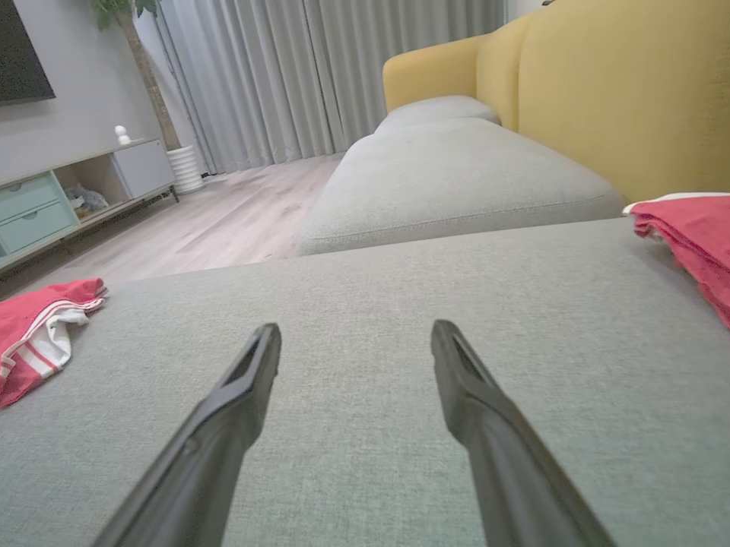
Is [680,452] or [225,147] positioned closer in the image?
[680,452]

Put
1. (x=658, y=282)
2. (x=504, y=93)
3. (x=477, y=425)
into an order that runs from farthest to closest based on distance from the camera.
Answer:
(x=504, y=93) > (x=658, y=282) > (x=477, y=425)

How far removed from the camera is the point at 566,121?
941 mm

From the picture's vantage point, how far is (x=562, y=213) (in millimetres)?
591

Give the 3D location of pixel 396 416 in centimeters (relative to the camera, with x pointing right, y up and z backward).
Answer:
(1.7, -7.9, -20.2)

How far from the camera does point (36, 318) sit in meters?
0.346

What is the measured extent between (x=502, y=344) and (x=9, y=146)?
9.663 feet

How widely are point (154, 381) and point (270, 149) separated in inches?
151.16

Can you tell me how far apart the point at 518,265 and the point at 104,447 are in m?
0.339

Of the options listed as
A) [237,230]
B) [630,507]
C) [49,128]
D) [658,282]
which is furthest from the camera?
[49,128]

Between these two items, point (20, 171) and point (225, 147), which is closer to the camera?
point (20, 171)

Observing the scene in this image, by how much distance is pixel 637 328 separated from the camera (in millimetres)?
235

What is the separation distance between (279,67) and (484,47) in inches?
78.68

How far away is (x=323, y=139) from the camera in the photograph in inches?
145.15

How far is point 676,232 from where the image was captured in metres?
0.268

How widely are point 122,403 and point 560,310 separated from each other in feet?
1.035

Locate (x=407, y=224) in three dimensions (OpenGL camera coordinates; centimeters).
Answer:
(6.9, 7.9, -62.1)

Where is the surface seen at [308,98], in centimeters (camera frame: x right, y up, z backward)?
(-52.4, 160.5, -355.1)

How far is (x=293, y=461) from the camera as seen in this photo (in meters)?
0.188

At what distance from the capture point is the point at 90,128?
8.677 ft

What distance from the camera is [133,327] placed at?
0.351 metres

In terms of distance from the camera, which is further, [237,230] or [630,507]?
[237,230]

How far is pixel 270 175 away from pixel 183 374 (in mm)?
3201
